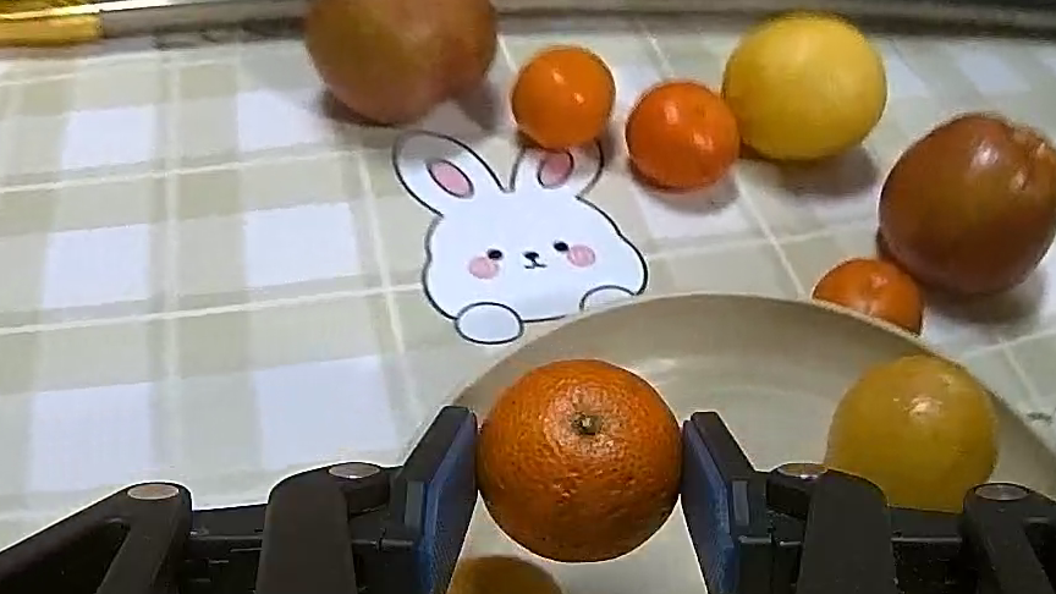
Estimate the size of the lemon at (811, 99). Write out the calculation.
True size: about 5.3 cm
Endpoints: (775, 19), (835, 152)
Apparent size = sqrt((835 - 775)^2 + (152 - 19)^2) = 146 px
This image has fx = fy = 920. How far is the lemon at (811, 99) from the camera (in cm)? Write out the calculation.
Distance = focal length * true size / apparent size = 920 * 5.3 / 146 = 33.4 cm
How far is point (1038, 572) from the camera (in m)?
0.074
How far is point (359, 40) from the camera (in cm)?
28.9
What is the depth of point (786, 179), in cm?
33.7
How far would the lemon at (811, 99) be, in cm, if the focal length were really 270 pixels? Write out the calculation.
Distance = focal length * true size / apparent size = 270 * 5.3 / 146 = 9.8 cm
